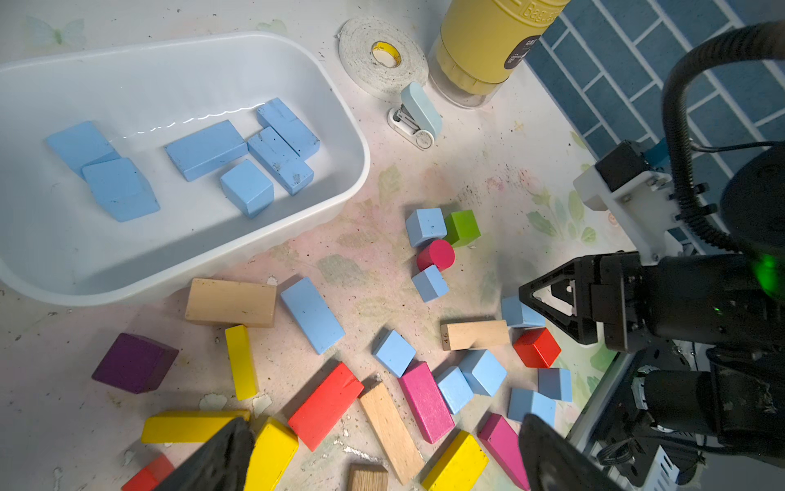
> To turn away from the wooden block near <222, 302>, should the wrist camera pan left or right?
(A) right
(B) left
A
> To drag the white tray near <153, 91> away from the centre of the photo, which way should it be pulled, right or left?
(A) right
(B) left
B
> A person stands across from the camera looking straight at it. To that person, is the purple cube near <137, 360> on the left or right side of the blue block near <301, 297>?
(A) left
(B) right
B
> Poking the purple cube near <137, 360> so it moves toward the image's vertical centre line: left or right side?
(A) right
(B) left
B
> After spinning the image half a turn, is the white tray near <153, 91> on the left-hand side?
(A) yes
(B) no
B
